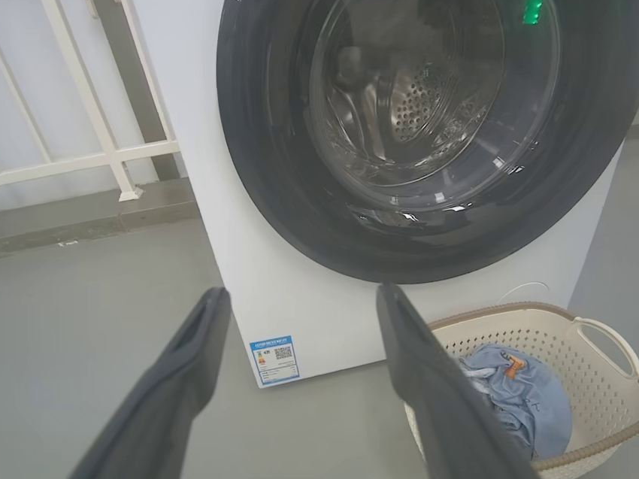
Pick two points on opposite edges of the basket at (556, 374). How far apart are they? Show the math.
True size ≈ 21.8 cm
Endpoints: (505, 305), (614, 451)
Size in pixels = √((614 − 505)² + (451 − 305)²) = 182 px
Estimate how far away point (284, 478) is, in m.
0.503
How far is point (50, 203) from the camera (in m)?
1.137
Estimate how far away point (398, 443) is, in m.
0.526
